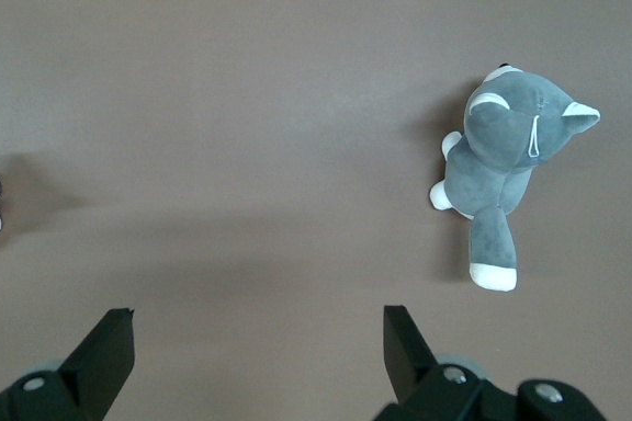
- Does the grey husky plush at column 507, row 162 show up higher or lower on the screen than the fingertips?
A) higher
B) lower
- A
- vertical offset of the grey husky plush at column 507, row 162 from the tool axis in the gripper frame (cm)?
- 1.8cm up.
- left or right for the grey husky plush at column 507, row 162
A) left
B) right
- B
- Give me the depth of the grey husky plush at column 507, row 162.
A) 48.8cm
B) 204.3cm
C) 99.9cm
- A
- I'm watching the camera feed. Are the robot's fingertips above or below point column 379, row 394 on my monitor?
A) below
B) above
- B
